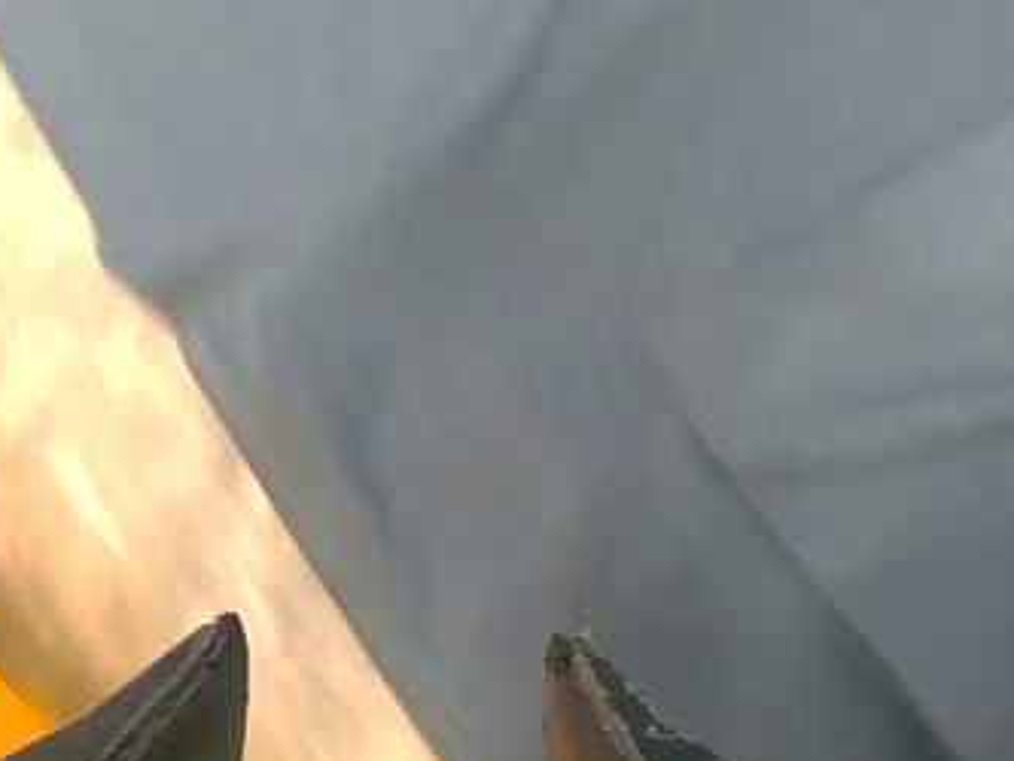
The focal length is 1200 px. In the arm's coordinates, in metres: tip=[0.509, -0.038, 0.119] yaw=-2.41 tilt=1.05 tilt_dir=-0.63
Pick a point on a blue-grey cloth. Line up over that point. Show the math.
Blue-grey cloth: pixel (805, 238)
Going straight down, the gripper lands at: (585, 666)
Offset right in the picture: about 0.046 m
Offset up in the picture: about 0.084 m
Picture right, in the arm's axes = (cos(yaw), sin(yaw)) = (cos(-2.41), sin(-2.41)) = (-0.744, -0.668)
Picture up, in the arm's axes = (-sin(yaw), cos(yaw)) = (0.668, -0.744)
Move = offset right * picture right + offset up * picture up = 0.046 * (-0.744, -0.668) + 0.084 * (0.668, -0.744) = (0.022, -0.093) m
Goal = tip + move = (0.509, -0.038) + (0.022, -0.093) = (0.531, -0.131) m
Distance to move = sqrt(0.022^2 + (-0.093)^2) = 0.096 m
Lined up before the move (within 0.02 m)? 0.096 >= 0.02, so no
